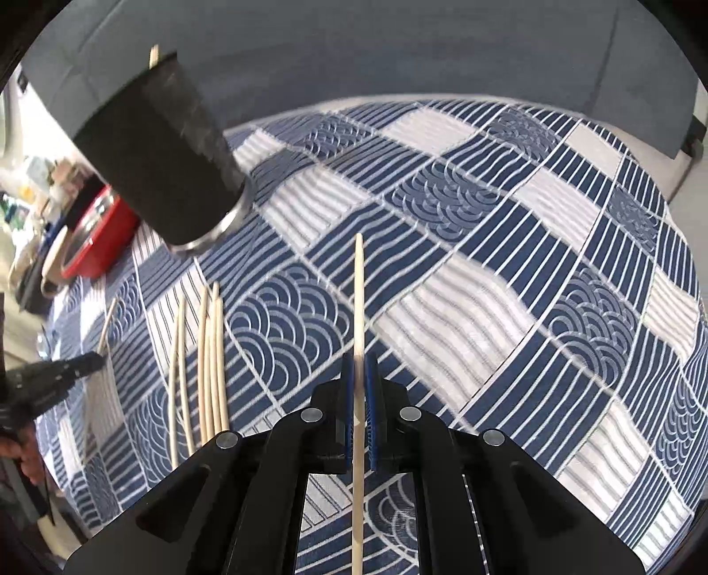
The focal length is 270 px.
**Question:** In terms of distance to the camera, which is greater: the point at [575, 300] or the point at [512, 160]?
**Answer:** The point at [512, 160] is farther.

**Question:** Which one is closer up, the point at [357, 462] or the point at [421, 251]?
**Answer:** The point at [357, 462], it seems.

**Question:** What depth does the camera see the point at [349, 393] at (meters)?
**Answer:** It's about 0.092 metres away.

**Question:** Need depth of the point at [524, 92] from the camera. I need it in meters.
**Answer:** The point at [524, 92] sits about 0.217 metres away.

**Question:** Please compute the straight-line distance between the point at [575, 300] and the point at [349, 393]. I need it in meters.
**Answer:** Looks like 0.159 metres.

